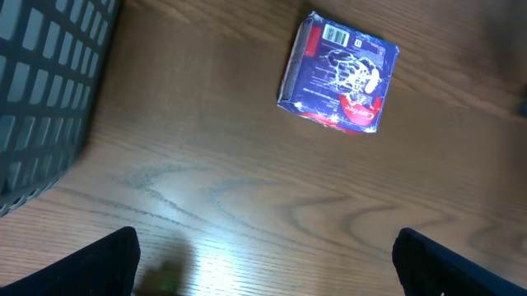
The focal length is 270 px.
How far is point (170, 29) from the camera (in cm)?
34.4
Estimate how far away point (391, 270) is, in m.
0.429
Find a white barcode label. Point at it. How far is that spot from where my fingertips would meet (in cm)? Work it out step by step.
Where the fingertips would meet: pixel (263, 243), depth: about 9.5 cm
White barcode label: pixel (335, 35), depth: about 32.7 cm
Ahead = object depth - fingertip depth = 32.7 - 9.5 = 23.2 cm
Right of the fingertips: about 8.7 cm
Down from the fingertips: about -17.2 cm
Straight-line distance = sqrt(ahead^2 + right^2 + down^2) = sqrt(23.2^2 + 8.7^2 + (-17.2)^2) = 30.2 cm
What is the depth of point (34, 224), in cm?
33.1
